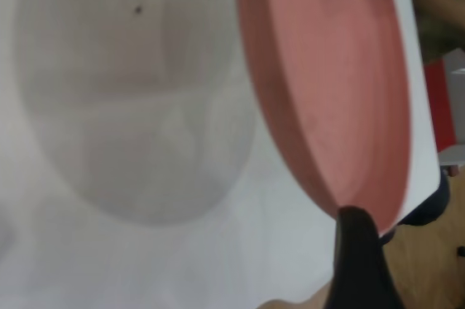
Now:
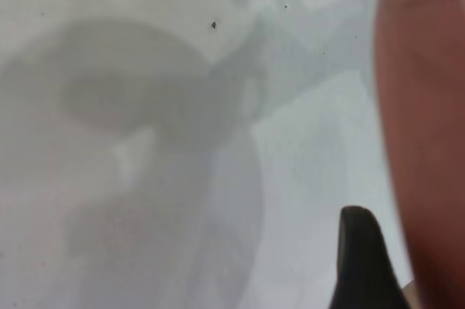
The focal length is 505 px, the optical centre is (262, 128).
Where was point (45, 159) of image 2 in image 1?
out of view
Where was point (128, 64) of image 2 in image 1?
[48, 50]
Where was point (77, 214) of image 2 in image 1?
[0, 205]
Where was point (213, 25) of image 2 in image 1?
[141, 8]
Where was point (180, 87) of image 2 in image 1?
[108, 72]
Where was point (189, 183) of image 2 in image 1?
[122, 169]
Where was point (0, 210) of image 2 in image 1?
out of view
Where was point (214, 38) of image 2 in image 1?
[142, 21]
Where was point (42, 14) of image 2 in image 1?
out of view
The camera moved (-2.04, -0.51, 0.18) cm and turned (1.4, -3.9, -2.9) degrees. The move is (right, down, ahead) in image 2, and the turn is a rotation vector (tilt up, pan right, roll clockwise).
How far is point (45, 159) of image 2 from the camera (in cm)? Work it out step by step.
Match in image 1: out of view, so can't triangulate
Estimated depth ≈ 25.3 cm
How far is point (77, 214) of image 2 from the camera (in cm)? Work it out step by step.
Match in image 1: (0, 205)
Lens distortion: small
Without the rotation = (0, 205) rotated by (-1.4, 3.9, 2.9) degrees = (38, 203)
Parallax in x = 38 - 77 = -39 px
Pixels from centre = 38 - 262 = -224 px
Depth = (focal length × move right - pixels from centre × move ahead) / parallax = (505 × (-2.04) - (-224) × 0.18) / (-39) = (-1030.2 - (-40.32)) / (-39) = -989.88 / (-39) = 25.4 cm
